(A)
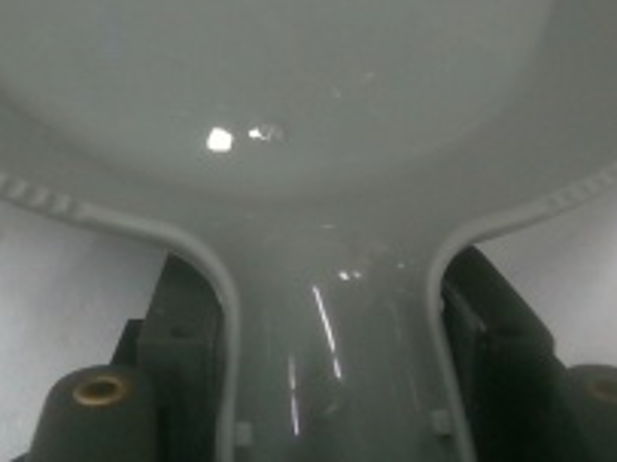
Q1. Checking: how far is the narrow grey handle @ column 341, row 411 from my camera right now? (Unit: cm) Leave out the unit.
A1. 7.6

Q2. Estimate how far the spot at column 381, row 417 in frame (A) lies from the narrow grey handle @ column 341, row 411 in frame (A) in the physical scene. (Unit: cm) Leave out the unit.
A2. 0.4

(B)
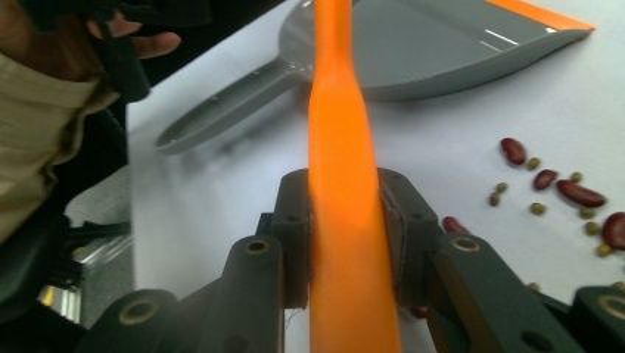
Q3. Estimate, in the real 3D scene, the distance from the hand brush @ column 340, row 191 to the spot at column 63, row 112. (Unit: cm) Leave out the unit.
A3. 22.8

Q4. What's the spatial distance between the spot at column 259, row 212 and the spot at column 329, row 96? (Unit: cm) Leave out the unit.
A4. 11.4

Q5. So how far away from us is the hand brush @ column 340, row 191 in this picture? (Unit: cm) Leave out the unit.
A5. 8.5

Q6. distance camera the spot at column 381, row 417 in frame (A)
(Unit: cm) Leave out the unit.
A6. 7.5

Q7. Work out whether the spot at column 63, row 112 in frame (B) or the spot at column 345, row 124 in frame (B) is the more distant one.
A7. spot at column 63, row 112 in frame (B)

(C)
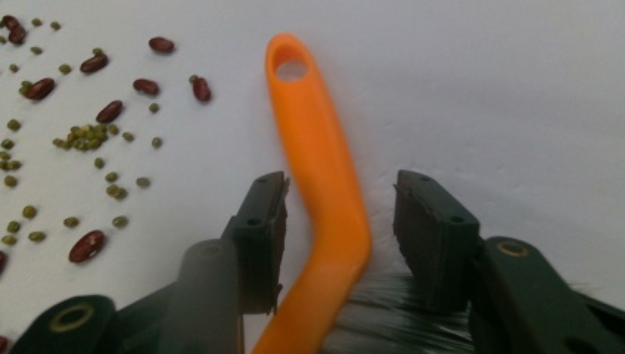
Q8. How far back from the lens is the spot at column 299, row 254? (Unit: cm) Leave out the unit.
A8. 11.0

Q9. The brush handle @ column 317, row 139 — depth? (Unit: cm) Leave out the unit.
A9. 10.7

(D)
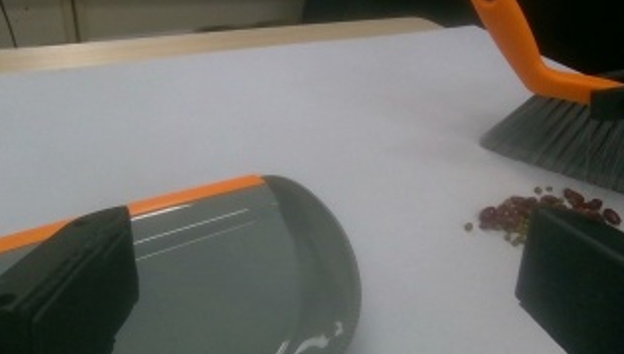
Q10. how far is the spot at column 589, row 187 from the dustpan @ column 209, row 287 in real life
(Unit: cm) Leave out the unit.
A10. 31.8

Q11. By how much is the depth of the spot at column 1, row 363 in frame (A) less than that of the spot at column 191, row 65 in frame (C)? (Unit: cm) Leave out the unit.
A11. 7.2

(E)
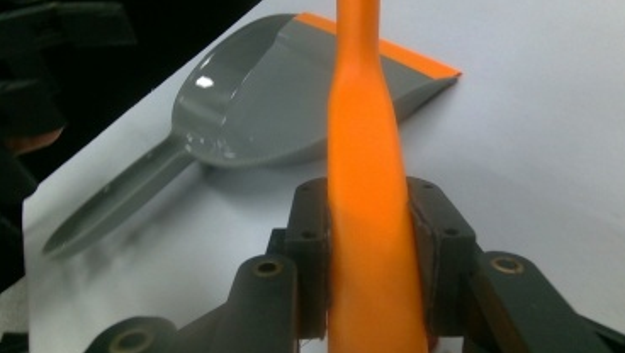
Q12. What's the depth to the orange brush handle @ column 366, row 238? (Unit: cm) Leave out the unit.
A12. 8.3

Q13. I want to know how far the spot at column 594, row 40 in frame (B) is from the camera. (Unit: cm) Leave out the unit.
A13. 17.0

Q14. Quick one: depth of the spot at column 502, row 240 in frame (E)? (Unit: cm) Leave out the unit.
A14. 14.8

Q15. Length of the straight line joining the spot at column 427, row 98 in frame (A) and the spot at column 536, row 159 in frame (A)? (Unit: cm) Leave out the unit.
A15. 2.5

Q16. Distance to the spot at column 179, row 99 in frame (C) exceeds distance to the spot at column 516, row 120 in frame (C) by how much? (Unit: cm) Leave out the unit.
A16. 3.0

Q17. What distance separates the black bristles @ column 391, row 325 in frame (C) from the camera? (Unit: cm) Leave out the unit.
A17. 8.5

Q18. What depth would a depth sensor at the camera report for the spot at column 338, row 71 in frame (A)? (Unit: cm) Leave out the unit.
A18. 12.2

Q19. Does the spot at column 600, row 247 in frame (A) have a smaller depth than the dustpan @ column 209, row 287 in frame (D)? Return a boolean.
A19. True

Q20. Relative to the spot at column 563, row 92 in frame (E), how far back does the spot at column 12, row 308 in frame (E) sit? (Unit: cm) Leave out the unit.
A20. 125.4

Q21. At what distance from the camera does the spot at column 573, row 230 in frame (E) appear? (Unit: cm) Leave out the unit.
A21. 13.8

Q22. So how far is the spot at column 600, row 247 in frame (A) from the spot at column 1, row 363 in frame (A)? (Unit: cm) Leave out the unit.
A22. 12.5

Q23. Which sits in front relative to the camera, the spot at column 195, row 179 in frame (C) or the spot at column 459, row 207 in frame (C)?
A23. spot at column 459, row 207 in frame (C)

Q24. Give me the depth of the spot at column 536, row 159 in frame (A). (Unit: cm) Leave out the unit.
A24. 10.7

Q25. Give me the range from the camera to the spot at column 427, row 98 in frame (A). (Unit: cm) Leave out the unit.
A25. 12.3

